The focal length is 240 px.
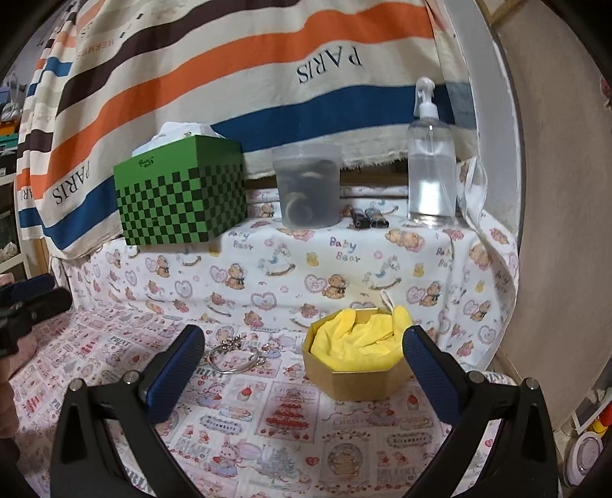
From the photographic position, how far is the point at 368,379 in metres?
0.183

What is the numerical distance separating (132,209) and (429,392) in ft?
1.255

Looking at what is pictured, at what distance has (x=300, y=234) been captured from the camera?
0.277 m

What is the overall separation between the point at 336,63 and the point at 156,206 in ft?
1.026

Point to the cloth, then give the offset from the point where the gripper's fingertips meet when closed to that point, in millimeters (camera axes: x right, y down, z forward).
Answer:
(268,421), offset (-35, 118, 51)

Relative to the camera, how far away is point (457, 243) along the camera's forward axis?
236 mm

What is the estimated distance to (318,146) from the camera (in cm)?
25.3

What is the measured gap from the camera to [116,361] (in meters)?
0.227

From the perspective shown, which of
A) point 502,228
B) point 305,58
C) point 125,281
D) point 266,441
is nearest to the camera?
point 266,441

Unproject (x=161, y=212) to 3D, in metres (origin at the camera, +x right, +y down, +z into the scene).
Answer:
(-0.190, -0.061, 0.266)

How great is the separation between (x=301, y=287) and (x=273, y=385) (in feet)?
0.421

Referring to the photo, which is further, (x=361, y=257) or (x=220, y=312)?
(x=220, y=312)

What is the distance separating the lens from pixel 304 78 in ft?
0.945

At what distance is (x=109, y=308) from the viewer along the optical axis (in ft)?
1.238

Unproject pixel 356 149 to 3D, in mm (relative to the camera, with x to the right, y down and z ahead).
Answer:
(73, -153, 299)

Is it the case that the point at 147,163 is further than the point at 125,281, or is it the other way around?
the point at 125,281

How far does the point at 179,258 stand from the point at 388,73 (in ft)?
1.366

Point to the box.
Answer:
[356, 379]

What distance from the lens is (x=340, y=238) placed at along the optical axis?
26.8 cm

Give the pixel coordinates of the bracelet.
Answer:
(233,358)
